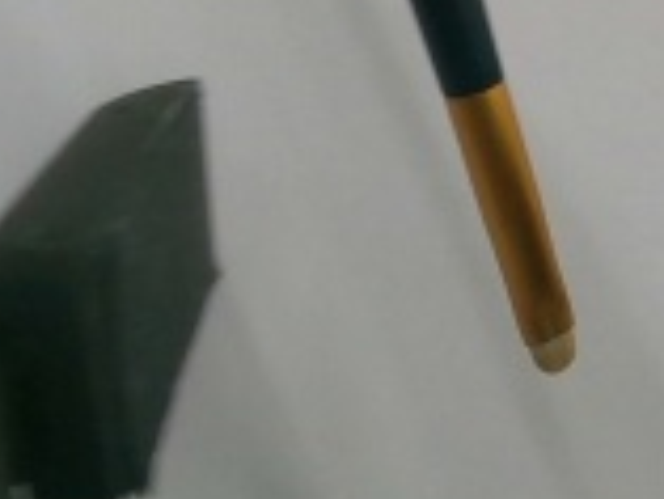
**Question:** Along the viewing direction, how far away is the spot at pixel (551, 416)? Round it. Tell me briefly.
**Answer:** 18 centimetres, roughly.

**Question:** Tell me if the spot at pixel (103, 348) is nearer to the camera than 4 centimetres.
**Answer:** no

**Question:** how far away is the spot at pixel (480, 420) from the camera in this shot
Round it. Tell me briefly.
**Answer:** Close to 18 centimetres.

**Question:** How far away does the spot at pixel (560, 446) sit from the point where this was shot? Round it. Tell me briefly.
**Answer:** The depth is 18 centimetres.

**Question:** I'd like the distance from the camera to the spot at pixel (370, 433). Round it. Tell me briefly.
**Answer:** Close to 17 centimetres.

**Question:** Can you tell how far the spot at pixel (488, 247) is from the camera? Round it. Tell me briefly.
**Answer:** Somewhere near 19 centimetres.

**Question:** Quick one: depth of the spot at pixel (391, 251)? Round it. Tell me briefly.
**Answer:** It's 18 centimetres away.

